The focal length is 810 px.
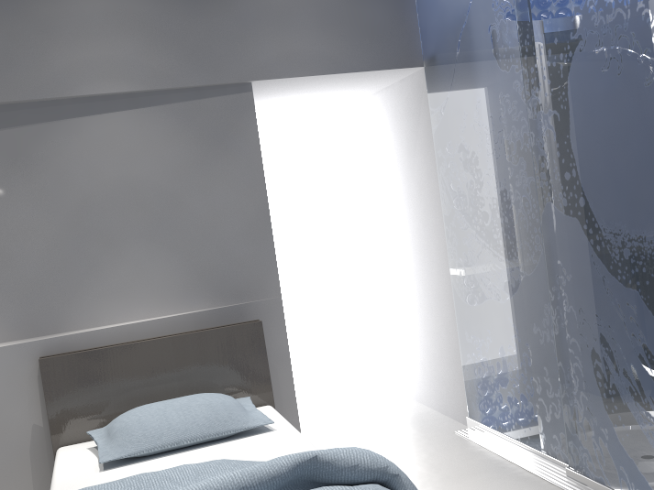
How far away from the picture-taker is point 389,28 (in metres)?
4.32

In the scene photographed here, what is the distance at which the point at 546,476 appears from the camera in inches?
141

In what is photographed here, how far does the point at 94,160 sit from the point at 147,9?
0.77 metres

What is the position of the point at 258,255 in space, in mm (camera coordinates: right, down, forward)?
(-350, 52, 4141)

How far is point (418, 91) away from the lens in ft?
14.9

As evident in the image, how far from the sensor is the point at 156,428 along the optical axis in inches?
129

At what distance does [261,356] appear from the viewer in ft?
12.9

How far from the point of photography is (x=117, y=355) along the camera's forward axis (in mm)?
3739

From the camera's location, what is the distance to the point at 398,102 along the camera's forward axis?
4.83 meters

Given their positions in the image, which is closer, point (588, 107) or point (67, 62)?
point (588, 107)

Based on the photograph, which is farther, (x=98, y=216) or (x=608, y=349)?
(x=98, y=216)

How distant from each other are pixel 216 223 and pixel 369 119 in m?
1.68

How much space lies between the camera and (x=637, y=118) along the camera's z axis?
8.97ft

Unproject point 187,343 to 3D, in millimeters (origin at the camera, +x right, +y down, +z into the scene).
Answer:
(-657, 467, 3826)

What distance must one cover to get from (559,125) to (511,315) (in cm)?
103

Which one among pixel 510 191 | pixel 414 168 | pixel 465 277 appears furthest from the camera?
pixel 414 168

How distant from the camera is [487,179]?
3.86 metres

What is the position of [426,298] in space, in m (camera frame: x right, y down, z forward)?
(0.60, 0.32, 4.84)

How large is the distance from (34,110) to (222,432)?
177 cm

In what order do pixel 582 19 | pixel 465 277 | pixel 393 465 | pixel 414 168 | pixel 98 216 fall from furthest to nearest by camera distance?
pixel 414 168 → pixel 465 277 → pixel 98 216 → pixel 582 19 → pixel 393 465

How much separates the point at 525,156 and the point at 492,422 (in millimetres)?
1465

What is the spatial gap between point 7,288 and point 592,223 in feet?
8.60

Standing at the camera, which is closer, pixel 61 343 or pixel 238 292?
pixel 61 343
